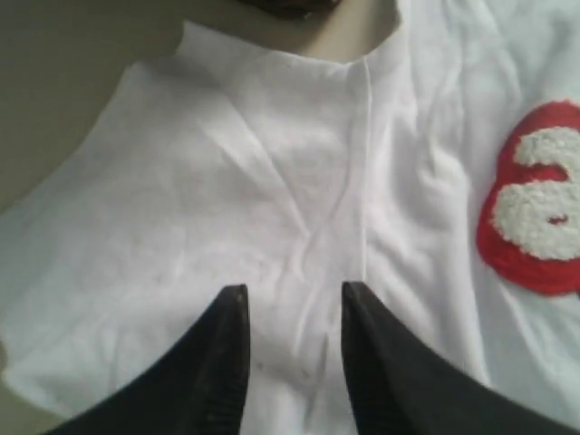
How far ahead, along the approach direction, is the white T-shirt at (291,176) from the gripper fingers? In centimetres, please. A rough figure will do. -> 9
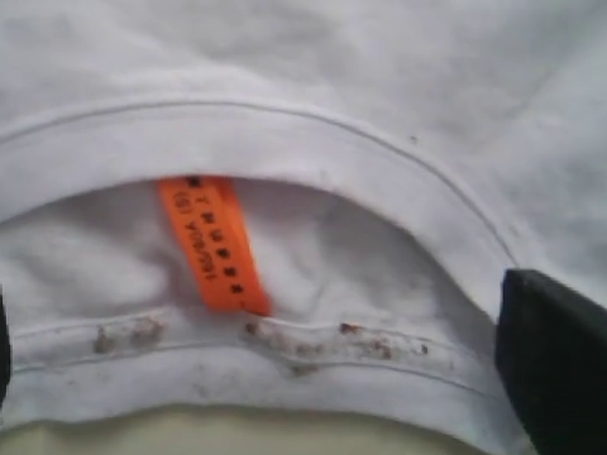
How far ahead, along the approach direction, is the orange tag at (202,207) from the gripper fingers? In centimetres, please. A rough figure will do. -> 4
